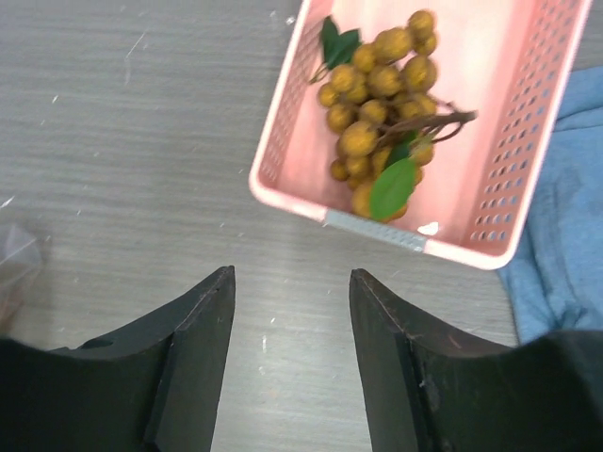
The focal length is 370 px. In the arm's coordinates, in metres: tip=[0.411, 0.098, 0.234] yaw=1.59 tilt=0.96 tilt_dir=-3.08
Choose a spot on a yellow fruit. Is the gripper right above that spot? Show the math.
Yellow fruit: pixel (359, 138)
Spot straight below the gripper: (306, 267)
Offset right in the picture: about 0.042 m
Offset up in the picture: about 0.094 m
Picture right, in the arm's axes = (cos(yaw), sin(yaw)) = (cos(1.59), sin(1.59)) = (-0.019, 1.000)
Picture up, in the arm's axes = (-sin(yaw), cos(yaw)) = (-1.000, -0.019)
Move = offset right * picture right + offset up * picture up = 0.042 * (-0.019, 1.000) + 0.094 * (-1.000, -0.019) = (-0.095, 0.040) m
Goal = tip + move = (0.411, 0.098) + (-0.095, 0.040) = (0.316, 0.138) m
Length of the move = sqrt((-0.095)^2 + 0.040^2) = 0.103 m
Lined up (within 0.02 m)? 0.103 >= 0.02, so no
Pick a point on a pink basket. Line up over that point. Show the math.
Pink basket: pixel (503, 56)
Spot straight below the gripper: (306, 267)
Offset right in the picture: about 0.193 m
Offset up in the picture: about 0.203 m
Picture right, in the arm's axes = (cos(yaw), sin(yaw)) = (cos(1.59), sin(1.59)) = (-0.019, 1.000)
Picture up, in the arm's axes = (-sin(yaw), cos(yaw)) = (-1.000, -0.019)
Move = offset right * picture right + offset up * picture up = 0.193 * (-0.019, 1.000) + 0.203 * (-1.000, -0.019) = (-0.207, 0.189) m
Goal = tip + move = (0.411, 0.098) + (-0.207, 0.189) = (0.204, 0.287) m
Length of the move = sqrt((-0.207)^2 + 0.189^2) = 0.280 m
Lined up already (within 0.02 m)? 0.280 >= 0.02, so no
